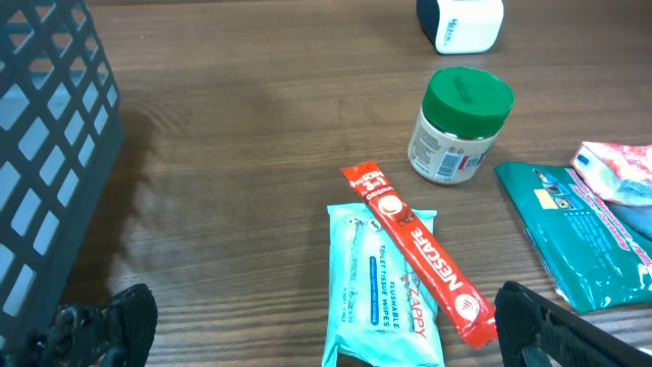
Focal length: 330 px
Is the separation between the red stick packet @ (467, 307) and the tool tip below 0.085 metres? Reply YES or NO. NO
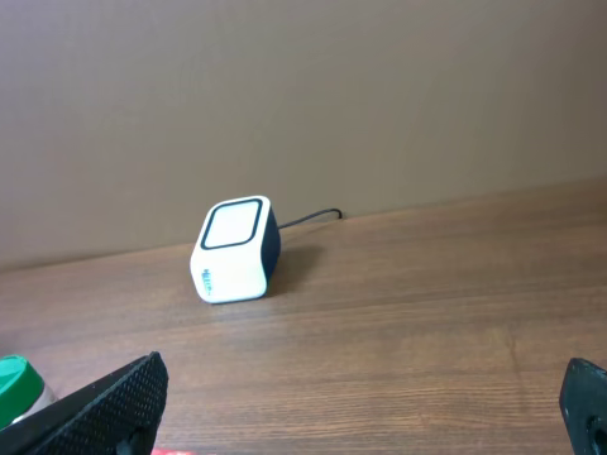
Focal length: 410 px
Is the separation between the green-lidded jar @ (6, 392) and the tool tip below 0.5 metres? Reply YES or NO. YES
